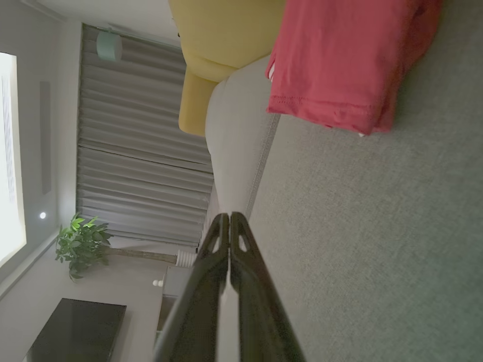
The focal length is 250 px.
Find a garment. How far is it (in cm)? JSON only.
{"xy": [350, 44], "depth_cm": 15.2}
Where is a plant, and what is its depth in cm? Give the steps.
Location: (82, 247)
Edge pixels: (79, 278), (85, 223)
Span in pixels = √((85 − 79)² + (278 − 223)²) = 55 px
Real span ≈ 72.3 cm
Distance = focal length × real span / span in pixels = 250 × 72.3 / 55 = 328.6 cm
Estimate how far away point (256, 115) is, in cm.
59.3
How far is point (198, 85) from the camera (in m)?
2.592
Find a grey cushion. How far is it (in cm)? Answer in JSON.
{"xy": [241, 127], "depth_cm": 68.3}
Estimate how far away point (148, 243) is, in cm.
422.3
